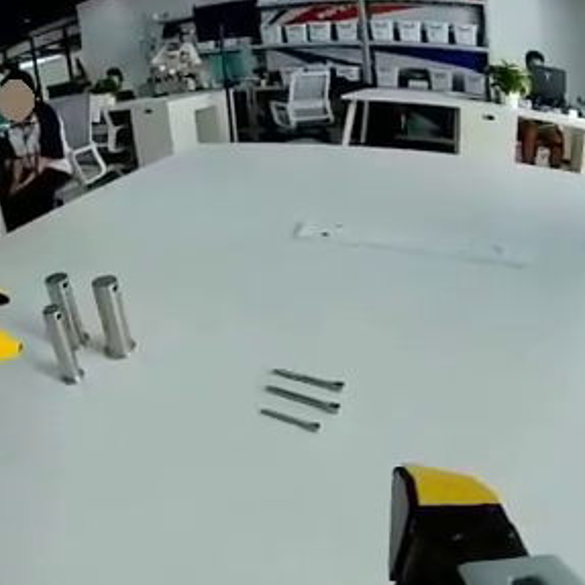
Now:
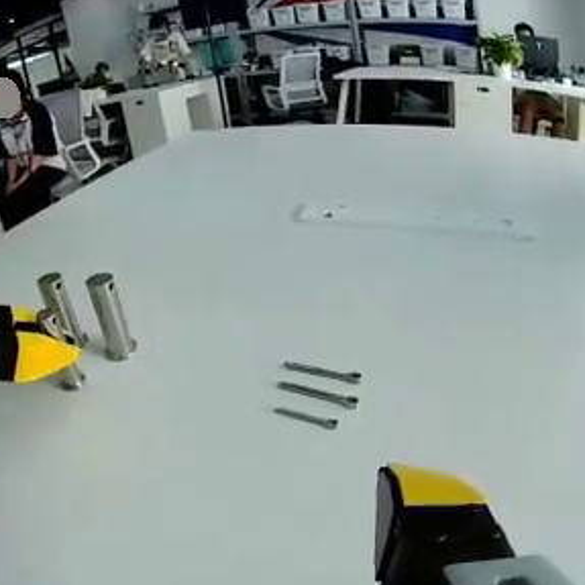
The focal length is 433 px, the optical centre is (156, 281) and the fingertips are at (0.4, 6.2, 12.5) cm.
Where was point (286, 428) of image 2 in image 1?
[272, 431]
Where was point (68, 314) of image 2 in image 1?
[72, 312]
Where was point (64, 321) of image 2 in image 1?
[68, 318]
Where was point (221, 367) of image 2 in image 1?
[214, 371]
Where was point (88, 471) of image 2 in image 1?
[82, 461]
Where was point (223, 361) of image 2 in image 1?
[216, 365]
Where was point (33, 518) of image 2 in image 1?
[25, 504]
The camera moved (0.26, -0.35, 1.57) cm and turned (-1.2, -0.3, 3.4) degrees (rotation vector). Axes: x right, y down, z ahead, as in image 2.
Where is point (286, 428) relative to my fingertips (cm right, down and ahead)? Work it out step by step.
Same point in image 1: (272, 431)
Lens distortion: too large to triangulate
Depth by eye ≈ 22.9 cm
Right of the camera ≈ 7.4 cm
Down from the camera ≈ 8.4 cm
From the fingertips = (right, down, depth) − fingertips = (7.4, 8.4, 22.9) − (0.4, 6.2, 12.5) = (7.0, 2.2, 10.4) cm
Would closing now pinch that exact spot? no
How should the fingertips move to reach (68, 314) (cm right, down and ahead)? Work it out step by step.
Same point in image 1: (72, 312)
Lens distortion: small
Without the rotation = (72, 312) rotated by (1.2, 0.3, -3.4) degrees = (76, 308)
Shift in x = 76 − 68 = 8 px, too small to triangulate
Depth by eye ≈ 33.0 cm
Right of the camera = (x − centre x) × depth / focal length = (68 − 156) × 33.0 / 433 = -6.7 cm
Down from the camera = (y − centre y) × depth / focal length = (314 − 281) × 33.0 / 433 = 2.5 cm
From the fingertips = (right, down, depth) − fingertips = (-6.7, 2.5, 33.0) − (0.4, 6.2, 12.5) = (-7.1, -3.7, 20.5) cm
Would closing now pinch that exact spot? no
